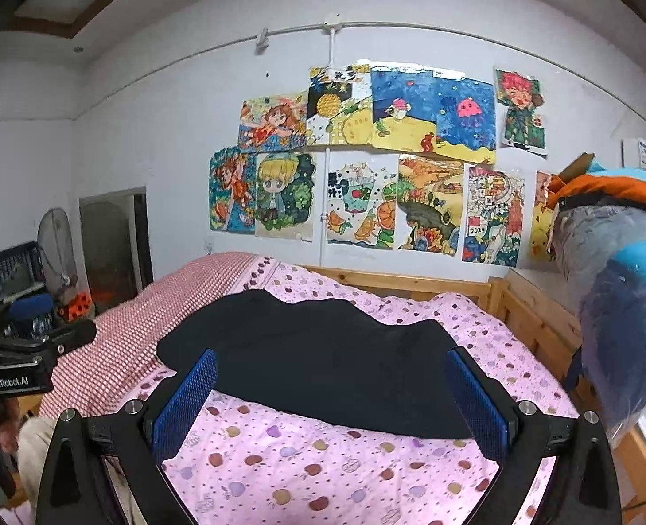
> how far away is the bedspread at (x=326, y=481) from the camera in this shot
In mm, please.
225 mm
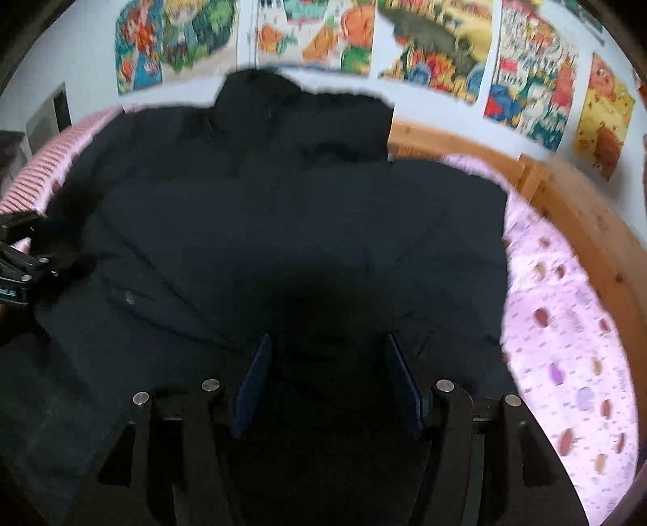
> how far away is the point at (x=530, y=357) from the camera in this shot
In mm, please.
134 mm
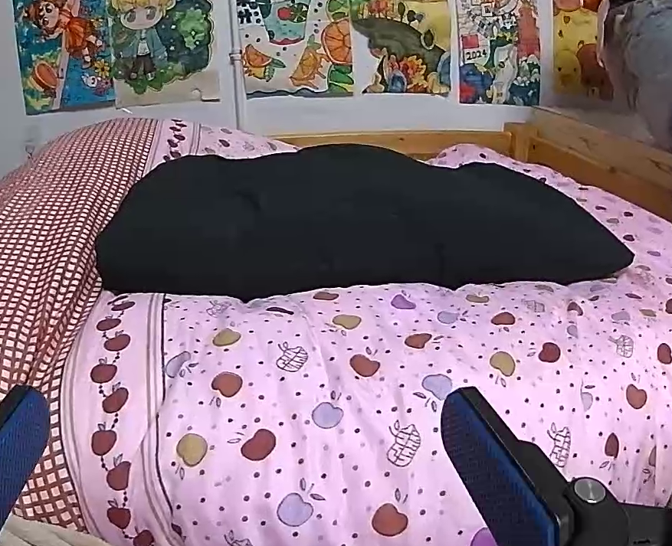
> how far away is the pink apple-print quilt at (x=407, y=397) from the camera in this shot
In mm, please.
275 mm
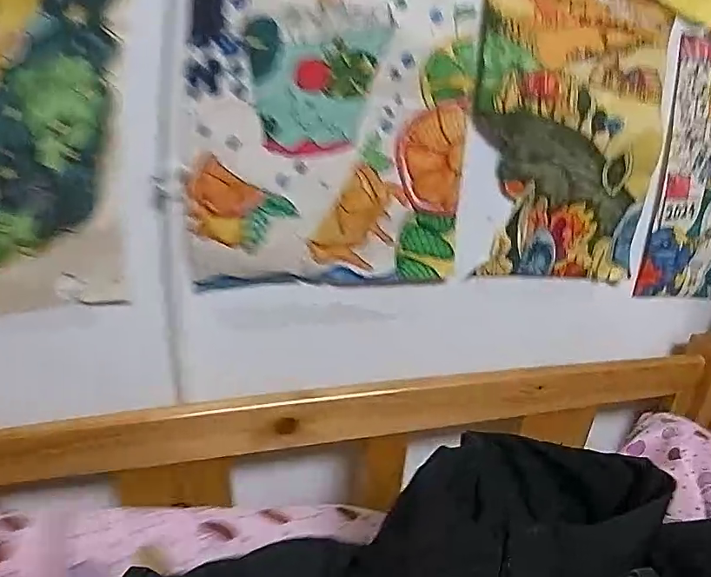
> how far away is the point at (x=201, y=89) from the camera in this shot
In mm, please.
429 mm
